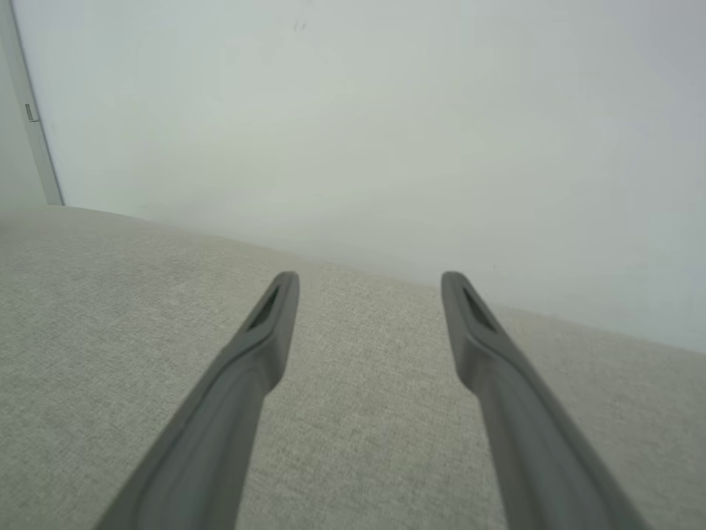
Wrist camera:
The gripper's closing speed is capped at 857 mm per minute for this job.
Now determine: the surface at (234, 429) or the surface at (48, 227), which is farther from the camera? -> The surface at (48, 227) is further.
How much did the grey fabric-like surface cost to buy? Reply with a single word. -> Unknown
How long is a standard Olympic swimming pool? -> A standard Olympic swimming pool is 50 metres long.
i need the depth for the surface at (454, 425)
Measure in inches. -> Around 7.4 inches.
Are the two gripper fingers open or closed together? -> Open, with a gap between
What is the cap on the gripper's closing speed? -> The closing speed is capped at 857 mm per minute.
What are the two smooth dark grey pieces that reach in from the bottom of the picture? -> They are the fingers of the gripper.
